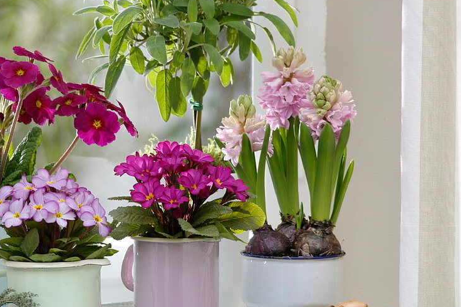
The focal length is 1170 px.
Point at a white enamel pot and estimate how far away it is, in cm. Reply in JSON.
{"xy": [288, 291], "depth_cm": 149.6}
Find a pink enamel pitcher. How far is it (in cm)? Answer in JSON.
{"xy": [173, 282], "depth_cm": 142.5}
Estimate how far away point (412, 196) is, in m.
1.418
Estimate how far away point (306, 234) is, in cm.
152.4
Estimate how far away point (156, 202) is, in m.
1.409
